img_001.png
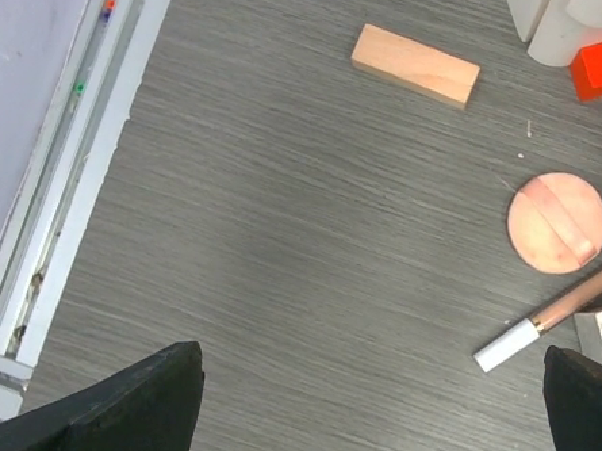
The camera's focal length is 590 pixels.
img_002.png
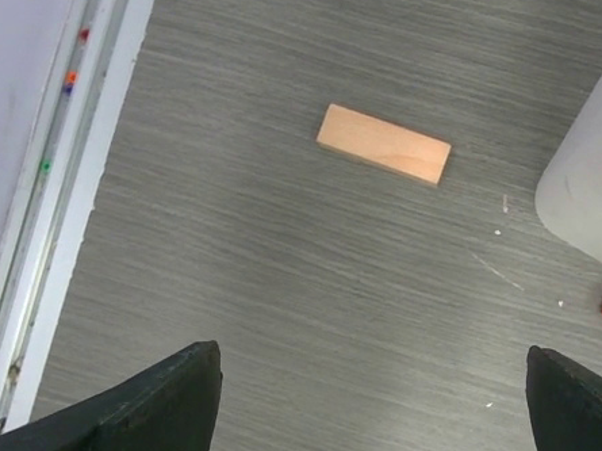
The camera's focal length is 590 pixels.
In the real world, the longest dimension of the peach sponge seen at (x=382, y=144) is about 75mm.
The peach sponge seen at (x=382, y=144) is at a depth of 336mm.
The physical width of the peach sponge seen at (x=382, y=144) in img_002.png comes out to 25mm.
